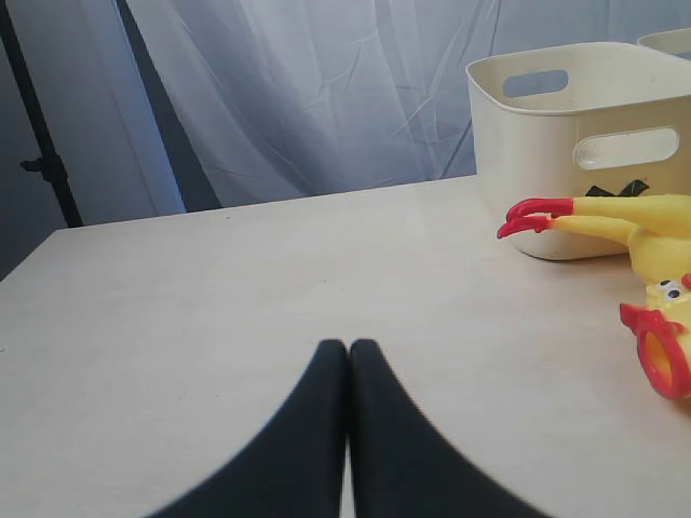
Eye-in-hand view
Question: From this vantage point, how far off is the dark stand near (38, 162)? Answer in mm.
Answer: ~784 millimeters

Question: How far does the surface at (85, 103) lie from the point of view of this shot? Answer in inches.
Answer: ~38.8 inches

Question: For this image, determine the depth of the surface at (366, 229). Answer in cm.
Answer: ~60.2 centimeters

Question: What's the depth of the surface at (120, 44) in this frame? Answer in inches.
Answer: ~36.1 inches

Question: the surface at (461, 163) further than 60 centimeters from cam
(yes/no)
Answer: yes

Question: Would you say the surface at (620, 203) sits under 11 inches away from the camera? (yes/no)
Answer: no

